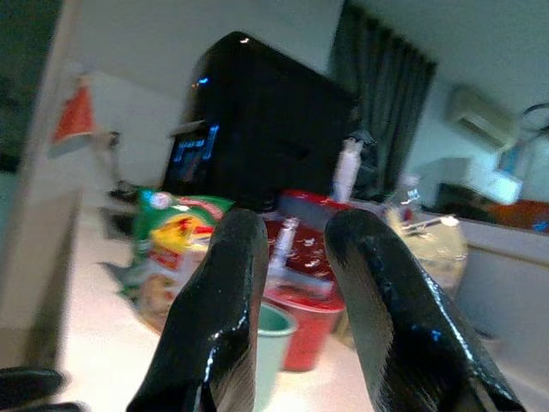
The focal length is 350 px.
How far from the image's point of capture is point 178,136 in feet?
2.643

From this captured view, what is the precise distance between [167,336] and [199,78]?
78.3cm

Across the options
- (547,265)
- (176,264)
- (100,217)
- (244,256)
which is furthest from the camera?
(100,217)

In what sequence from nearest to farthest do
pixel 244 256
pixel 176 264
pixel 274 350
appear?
pixel 244 256 < pixel 274 350 < pixel 176 264

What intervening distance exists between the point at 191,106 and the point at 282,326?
0.583 m

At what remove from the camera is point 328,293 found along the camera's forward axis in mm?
515

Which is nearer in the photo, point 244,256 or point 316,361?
point 244,256

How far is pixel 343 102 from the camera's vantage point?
74.1 centimetres

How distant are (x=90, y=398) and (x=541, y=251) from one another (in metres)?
0.582

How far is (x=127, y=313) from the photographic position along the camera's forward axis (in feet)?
1.495

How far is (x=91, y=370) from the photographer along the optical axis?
1.051 ft

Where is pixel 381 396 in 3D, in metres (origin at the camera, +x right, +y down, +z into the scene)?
(0.022, 0.040, 0.070)

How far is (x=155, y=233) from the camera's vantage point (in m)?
0.454

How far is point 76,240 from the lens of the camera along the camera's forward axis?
0.758 metres

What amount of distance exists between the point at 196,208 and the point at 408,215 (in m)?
0.370

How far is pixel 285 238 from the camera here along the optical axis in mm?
533

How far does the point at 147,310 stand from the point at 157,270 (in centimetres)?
5.3

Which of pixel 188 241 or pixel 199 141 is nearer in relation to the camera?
pixel 188 241

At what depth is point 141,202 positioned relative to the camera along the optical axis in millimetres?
514

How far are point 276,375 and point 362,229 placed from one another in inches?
11.74

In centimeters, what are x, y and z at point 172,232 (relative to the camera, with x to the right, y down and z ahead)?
(-13.1, 4.1, 44.7)

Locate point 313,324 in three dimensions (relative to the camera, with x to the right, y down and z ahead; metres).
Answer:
(0.047, 0.148, 0.412)

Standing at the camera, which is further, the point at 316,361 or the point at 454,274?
the point at 454,274
